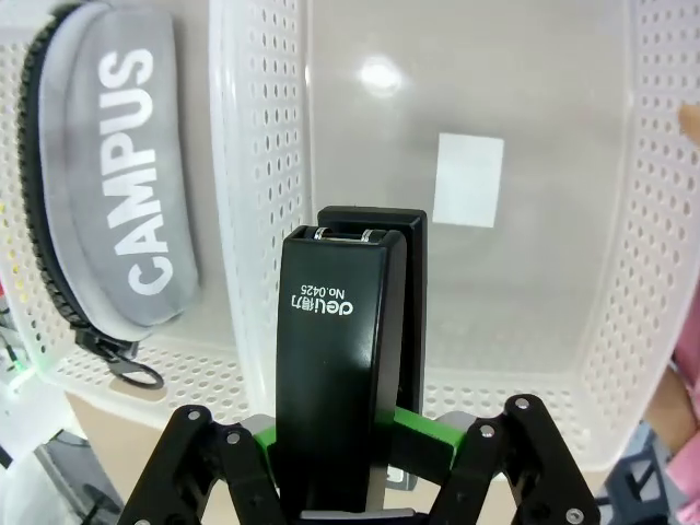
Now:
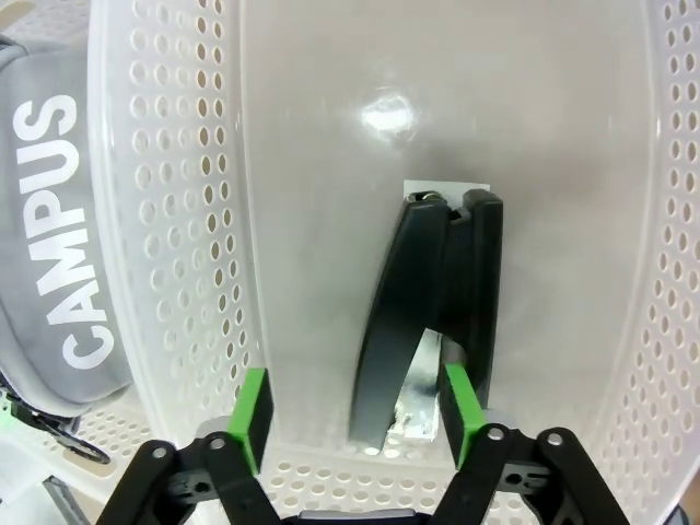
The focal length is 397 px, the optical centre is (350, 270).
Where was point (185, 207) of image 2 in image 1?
[275, 146]
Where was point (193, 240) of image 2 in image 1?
[278, 173]
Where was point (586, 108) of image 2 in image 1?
[578, 89]
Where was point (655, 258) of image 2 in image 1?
[627, 202]
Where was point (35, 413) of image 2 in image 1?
[97, 341]
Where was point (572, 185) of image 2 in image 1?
[565, 145]
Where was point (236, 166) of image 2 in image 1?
[303, 117]
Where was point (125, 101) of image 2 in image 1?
[244, 57]
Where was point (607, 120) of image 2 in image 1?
[594, 99]
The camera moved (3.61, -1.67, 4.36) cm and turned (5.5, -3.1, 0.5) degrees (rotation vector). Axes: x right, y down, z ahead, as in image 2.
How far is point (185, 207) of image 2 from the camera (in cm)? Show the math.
Same point in image 1: (275, 146)
Lens distortion: too large to triangulate
Depth by eye: about 14.0 cm
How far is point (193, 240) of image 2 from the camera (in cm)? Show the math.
Same point in image 1: (278, 173)
Lens distortion: too large to triangulate
Depth by eye: about 14.6 cm
